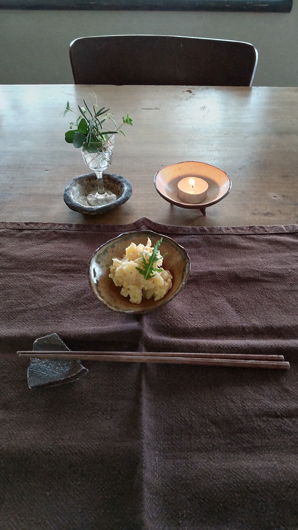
camera-to-surface at <43, 301> distance (centimetres) = 42.8
Distance (the ceramic bowl at <119, 250>, the dark stone dish at <90, 184>) (centimetres) = 16.1
the ceramic bowl at <119, 250> depth value (centimetres) = 44.0
nearest pick (the dark stone dish at <90, 184>, the pair of chopsticks) = pair of chopsticks
farther object (the surface at <207, 434> | the footed candle dish at <193, 173>) = footed candle dish at <193, 173>
the green plant sprig at <92, 127> depth estimate (centimetres) = 49.4
the clear glass goblet depth (from camera) (centimetres) = 53.1
depth reading for the surface at <2, 211> (centimetres) = 53.2
